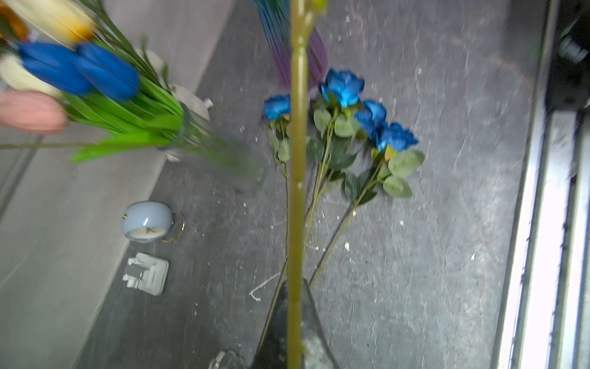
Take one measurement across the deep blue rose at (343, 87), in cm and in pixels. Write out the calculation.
Physical span ≈ 5.3 cm
Edge pixels: (326, 80), (359, 94)
Span in the image = √((359 − 326)² + (94 − 80)²) = 36 px
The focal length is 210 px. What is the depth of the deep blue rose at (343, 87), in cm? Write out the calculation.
Distance = focal length × physical span / span in the image = 210 × 5.3 / 36 = 30.9 cm
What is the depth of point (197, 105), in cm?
51.4
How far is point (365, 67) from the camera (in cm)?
41.5
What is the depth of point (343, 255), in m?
0.336
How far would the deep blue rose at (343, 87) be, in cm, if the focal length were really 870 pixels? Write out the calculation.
Distance = focal length × physical span / span in the image = 870 × 5.3 / 36 = 128.1 cm
